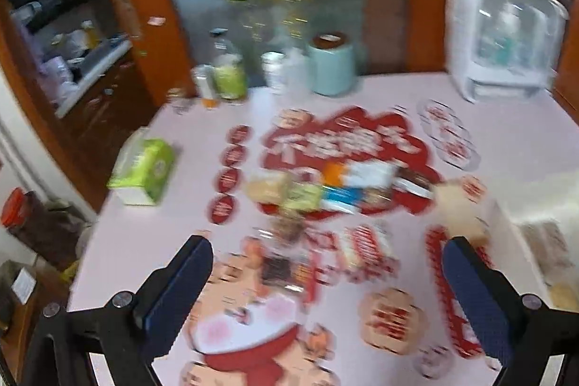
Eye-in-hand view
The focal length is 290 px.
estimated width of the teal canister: 11.0 centimetres
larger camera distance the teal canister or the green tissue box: The teal canister
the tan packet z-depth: 46.5 centimetres
